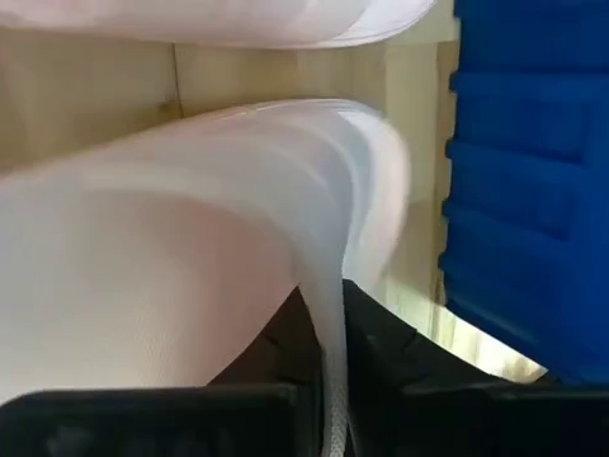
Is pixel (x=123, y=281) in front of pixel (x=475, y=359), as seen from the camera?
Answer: Yes
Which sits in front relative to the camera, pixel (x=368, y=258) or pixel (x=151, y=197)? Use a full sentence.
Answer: Comparing how far pixel (x=368, y=258) and pixel (x=151, y=197) are from the camera, the nearer is pixel (x=151, y=197).
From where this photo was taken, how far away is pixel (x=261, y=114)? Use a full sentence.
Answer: From the look of it, pixel (x=261, y=114) is 0.142 m from the camera.
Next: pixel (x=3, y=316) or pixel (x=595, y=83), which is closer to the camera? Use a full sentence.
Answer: Of pixel (x=595, y=83) and pixel (x=3, y=316), the one nearer the lens is pixel (x=3, y=316).
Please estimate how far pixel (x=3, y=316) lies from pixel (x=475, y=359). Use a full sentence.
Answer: distance from pixel (x=3, y=316) to pixel (x=475, y=359) is roughly 0.271 m
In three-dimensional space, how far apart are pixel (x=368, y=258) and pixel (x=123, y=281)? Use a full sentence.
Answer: The vector from pixel (x=368, y=258) to pixel (x=123, y=281) has a length of 0.099 m.
